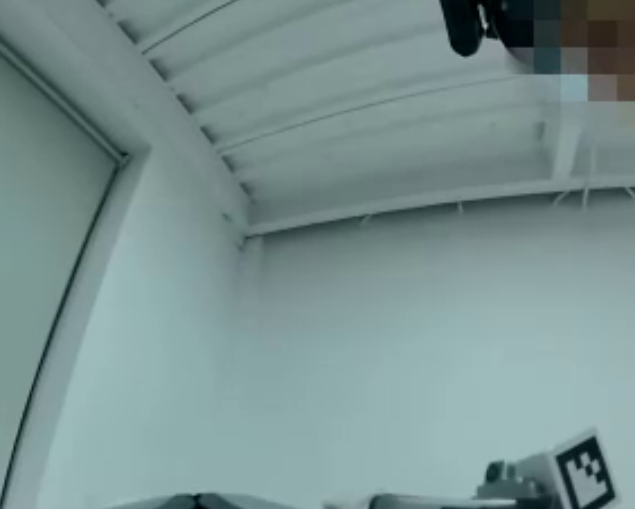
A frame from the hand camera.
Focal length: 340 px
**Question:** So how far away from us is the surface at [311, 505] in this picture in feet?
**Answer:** 4.7 feet

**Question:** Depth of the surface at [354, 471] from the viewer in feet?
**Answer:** 4.9 feet

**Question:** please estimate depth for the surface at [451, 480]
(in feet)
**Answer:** 4.6 feet

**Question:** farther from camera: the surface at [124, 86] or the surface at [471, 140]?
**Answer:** The surface at [471, 140]

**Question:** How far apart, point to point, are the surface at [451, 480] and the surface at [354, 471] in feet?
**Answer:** 1.5 feet

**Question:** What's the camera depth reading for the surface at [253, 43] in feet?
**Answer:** 5.0 feet

